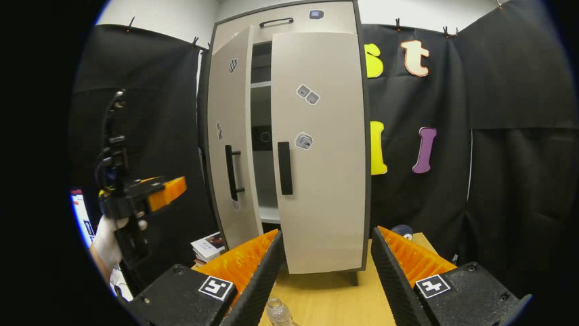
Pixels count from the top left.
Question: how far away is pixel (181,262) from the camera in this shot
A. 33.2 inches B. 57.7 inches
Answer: A.

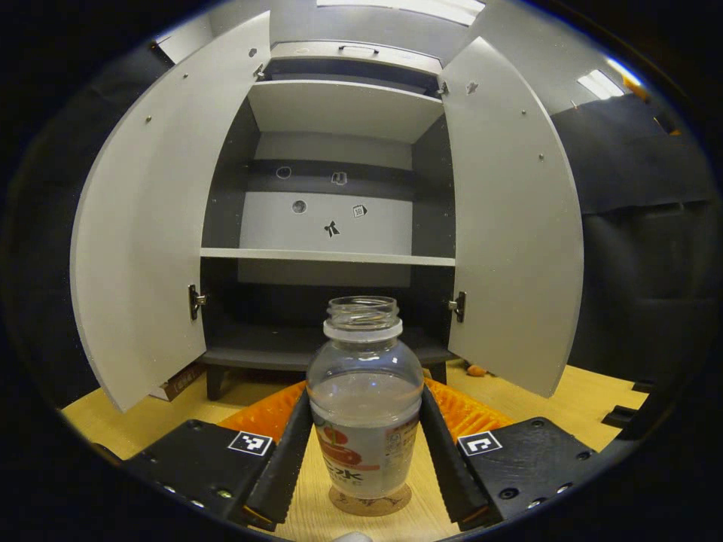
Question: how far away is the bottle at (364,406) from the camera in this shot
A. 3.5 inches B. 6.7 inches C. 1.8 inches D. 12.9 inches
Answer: A.

